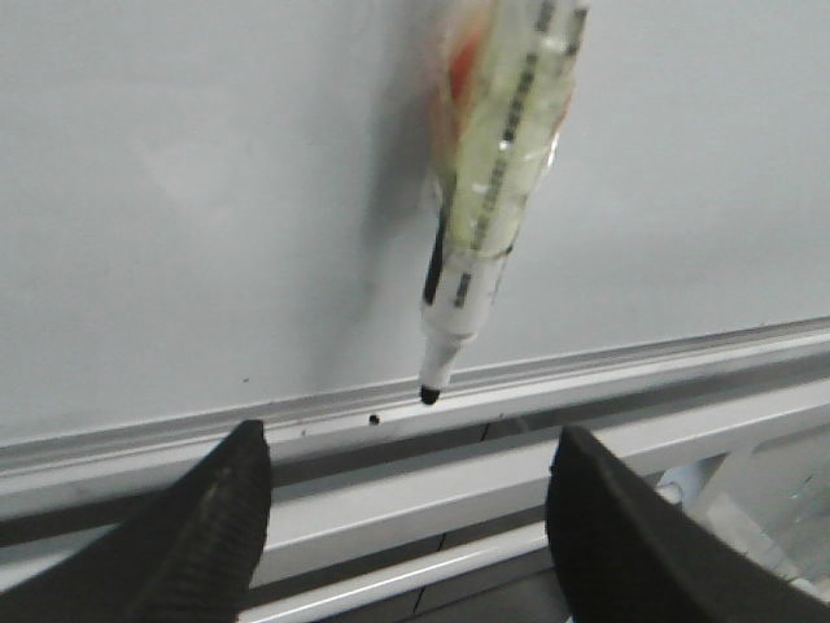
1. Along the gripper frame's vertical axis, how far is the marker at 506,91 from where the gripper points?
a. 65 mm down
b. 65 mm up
b
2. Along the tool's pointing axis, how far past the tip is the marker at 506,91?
7 mm
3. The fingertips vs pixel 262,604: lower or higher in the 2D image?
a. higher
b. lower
a
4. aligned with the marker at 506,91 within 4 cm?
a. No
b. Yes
a
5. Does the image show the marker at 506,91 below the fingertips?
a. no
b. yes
a
